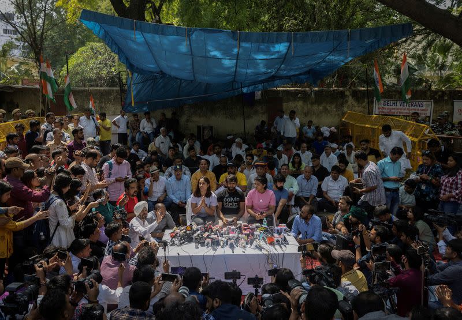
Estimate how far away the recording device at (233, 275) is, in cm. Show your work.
Edges: (224, 275), (241, 275)
True size ≈ 17.8 cm
Size in the image = 241 - 224 = 17 px
Focal length ≈ 410 px
Depth = focal length · true size / size in the image = 410 · 17.8 / 17 = 429.3 cm
